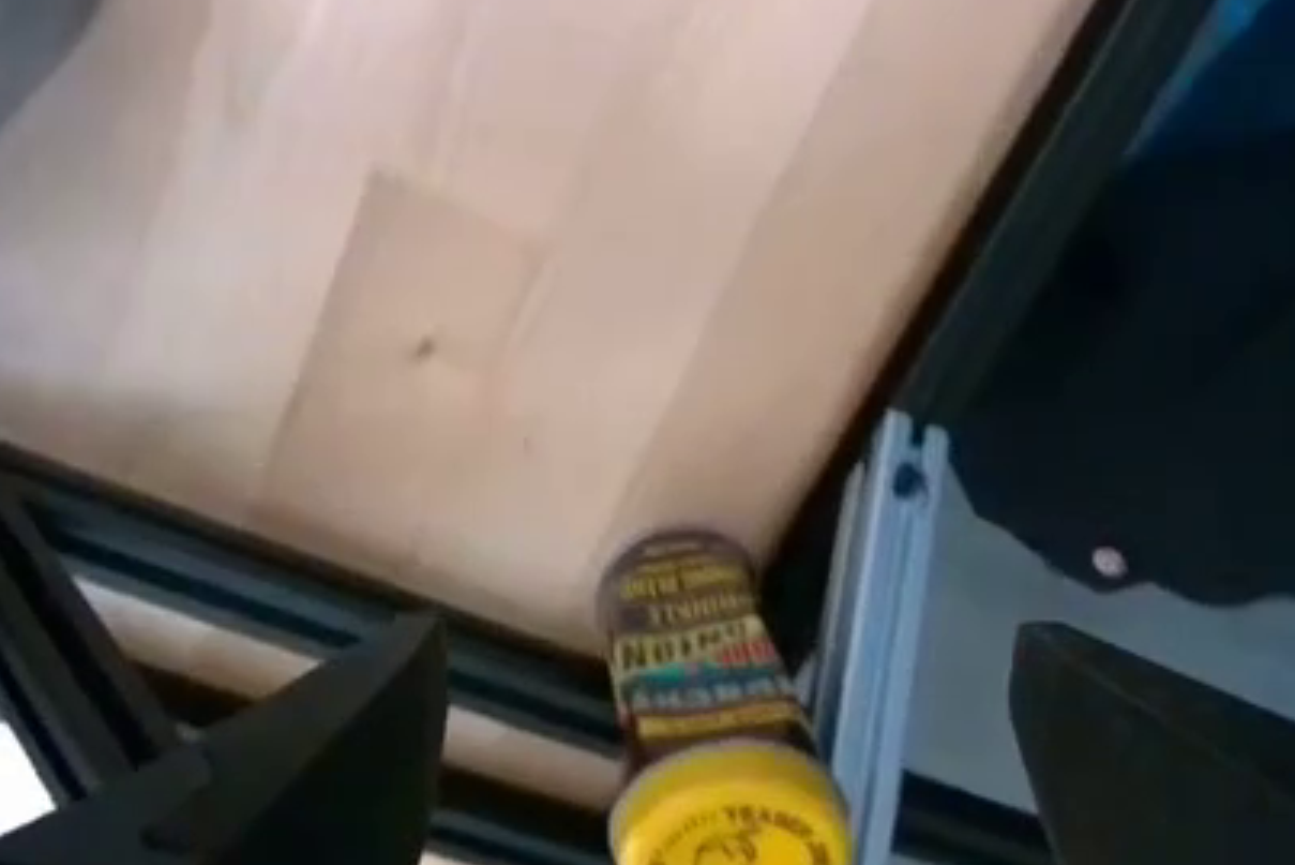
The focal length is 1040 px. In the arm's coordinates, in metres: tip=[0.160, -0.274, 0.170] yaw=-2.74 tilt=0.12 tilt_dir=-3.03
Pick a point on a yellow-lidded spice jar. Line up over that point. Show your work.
Yellow-lidded spice jar: pixel (721, 799)
Going straight down, the gripper lands at: (573, 306)
Gap right in the picture ≈ 0.019 m
Gap up in the picture ≈ -0.075 m
Picture right, in the arm's axes = (cos(yaw), sin(yaw)) = (cos(-2.74), sin(-2.74)) = (-0.920, -0.391)
Picture up, in the arm's axes = (-sin(yaw), cos(yaw)) = (0.391, -0.920)
Move = gap right × picture right + gap up × picture up = 0.019 × (-0.920, -0.391) + (-0.075) × (0.391, -0.920) = (-0.047, 0.062) m
Goal = tip + move = (0.160, -0.274) + (-0.047, 0.062) = (0.113, -0.212) m
Length of the move = √((-0.047)² + 0.062²) = 0.078 m
Lined up to begin with (within 0.02 m)? 0.078 ≥ 0.02, so no
